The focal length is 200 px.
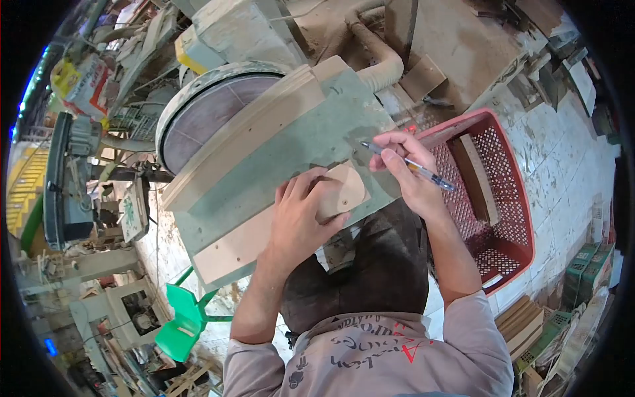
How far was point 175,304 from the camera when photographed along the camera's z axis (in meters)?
0.84

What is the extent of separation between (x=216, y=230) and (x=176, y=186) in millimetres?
121

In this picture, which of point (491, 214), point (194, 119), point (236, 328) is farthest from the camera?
point (491, 214)

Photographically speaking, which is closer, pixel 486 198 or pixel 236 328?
pixel 236 328

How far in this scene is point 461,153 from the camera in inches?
27.76

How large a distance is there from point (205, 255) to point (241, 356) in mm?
216

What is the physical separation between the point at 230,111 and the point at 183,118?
77 mm

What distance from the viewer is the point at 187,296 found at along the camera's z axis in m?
0.81

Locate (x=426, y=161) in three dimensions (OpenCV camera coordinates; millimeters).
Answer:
(130, -51, 217)

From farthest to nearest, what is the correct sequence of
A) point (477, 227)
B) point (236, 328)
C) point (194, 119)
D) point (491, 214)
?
point (477, 227), point (491, 214), point (236, 328), point (194, 119)

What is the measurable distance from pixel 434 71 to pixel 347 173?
679 mm

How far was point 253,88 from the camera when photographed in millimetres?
252

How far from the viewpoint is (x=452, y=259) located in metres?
0.26

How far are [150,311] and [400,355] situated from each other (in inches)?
83.31

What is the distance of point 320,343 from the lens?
0.29 metres

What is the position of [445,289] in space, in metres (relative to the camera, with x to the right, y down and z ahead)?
(0.240, 0.163, 0.306)

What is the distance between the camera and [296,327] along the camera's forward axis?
1.444 feet

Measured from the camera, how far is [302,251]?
26.2 cm

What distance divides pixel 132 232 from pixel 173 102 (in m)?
0.85

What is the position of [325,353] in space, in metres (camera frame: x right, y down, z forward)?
(0.010, 0.226, 0.245)

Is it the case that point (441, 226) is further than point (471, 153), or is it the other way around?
point (471, 153)

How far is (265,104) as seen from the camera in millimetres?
268

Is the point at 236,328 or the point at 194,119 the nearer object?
the point at 194,119
